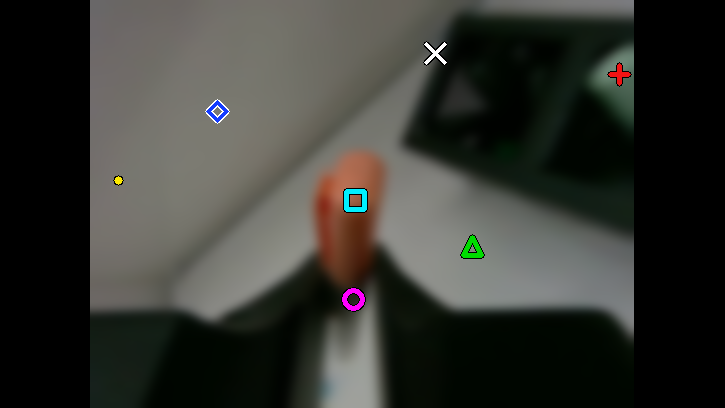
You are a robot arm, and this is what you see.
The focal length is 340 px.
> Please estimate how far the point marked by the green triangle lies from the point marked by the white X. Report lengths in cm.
23.9 cm
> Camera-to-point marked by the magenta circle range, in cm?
12.2 cm
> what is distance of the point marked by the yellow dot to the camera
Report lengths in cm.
46.1 cm
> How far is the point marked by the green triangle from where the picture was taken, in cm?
34.3 cm
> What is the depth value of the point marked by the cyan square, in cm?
9.2 cm
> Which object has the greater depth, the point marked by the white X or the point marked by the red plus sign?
the point marked by the white X
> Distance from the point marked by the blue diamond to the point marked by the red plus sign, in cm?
40.4 cm
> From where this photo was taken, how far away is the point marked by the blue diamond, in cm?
41.9 cm
